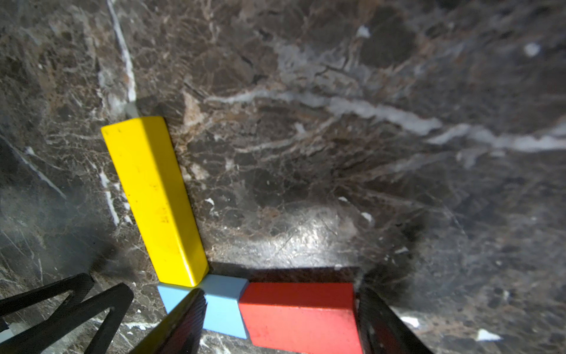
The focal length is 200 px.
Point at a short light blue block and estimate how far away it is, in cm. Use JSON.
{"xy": [223, 289], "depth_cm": 11.4}
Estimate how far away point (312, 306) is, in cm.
9.3
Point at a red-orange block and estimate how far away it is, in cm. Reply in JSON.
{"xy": [297, 317], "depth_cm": 9.7}
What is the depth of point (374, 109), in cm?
7.1
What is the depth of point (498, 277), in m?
0.076
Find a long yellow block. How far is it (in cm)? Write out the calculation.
Position in the image: (138, 140)
Opposite edges: (130, 119), (187, 286)
Size in the image = √((187 - 130)² + (286 - 119)²) = 176 px
Real size ≈ 9.0 cm
Distance = focal length × real size / size in the image = 200 × 9.0 / 176 = 10.2 cm
